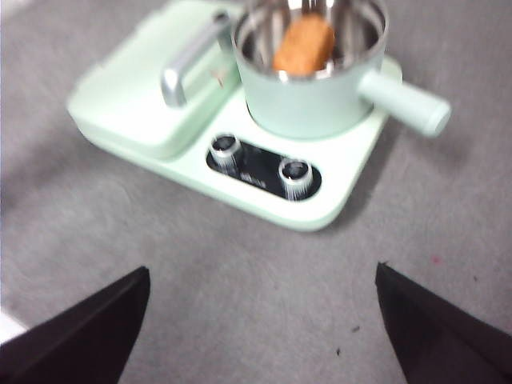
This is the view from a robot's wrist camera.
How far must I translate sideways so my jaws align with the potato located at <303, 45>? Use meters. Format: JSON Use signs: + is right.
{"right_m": 0.041}

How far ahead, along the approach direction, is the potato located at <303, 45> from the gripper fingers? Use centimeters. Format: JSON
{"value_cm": 28.4}

